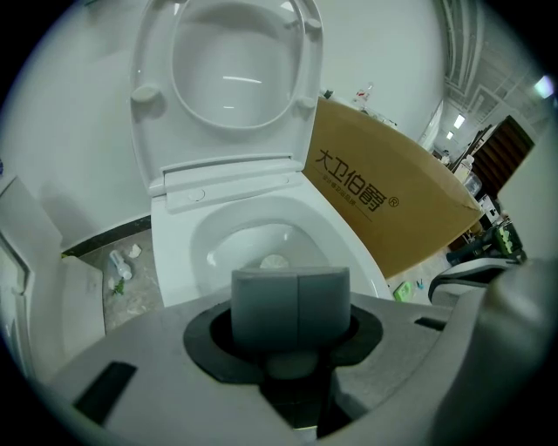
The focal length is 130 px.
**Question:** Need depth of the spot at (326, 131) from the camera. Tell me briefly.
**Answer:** Estimated at 0.477 m.

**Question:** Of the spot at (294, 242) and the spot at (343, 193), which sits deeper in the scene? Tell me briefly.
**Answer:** The more distant is the spot at (343, 193).

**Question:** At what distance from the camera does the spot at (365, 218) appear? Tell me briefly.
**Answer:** The camera is 0.457 m from the spot at (365, 218).

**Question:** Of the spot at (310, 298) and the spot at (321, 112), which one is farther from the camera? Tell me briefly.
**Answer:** The spot at (321, 112) is the more distant one.

